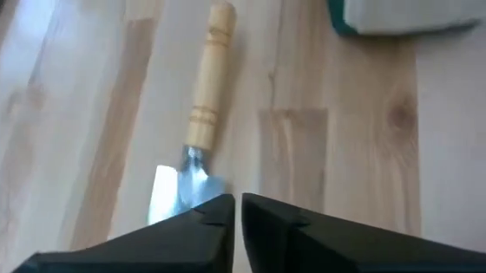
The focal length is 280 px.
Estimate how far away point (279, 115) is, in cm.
17.2
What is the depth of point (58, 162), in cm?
22.3
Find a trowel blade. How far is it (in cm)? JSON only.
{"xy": [185, 187], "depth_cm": 17.8}
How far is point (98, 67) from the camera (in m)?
0.238
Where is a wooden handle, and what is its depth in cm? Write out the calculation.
Location: (209, 86)
Endpoints: (199, 73), (223, 77)
Span in pixels = √((223 − 199)² + (77 − 73)²) = 24 px
Actual span ≈ 1.6 cm
Depth = focal length × actual span ÷ span in pixels = 280 × 1.6 ÷ 24 = 18.7 cm
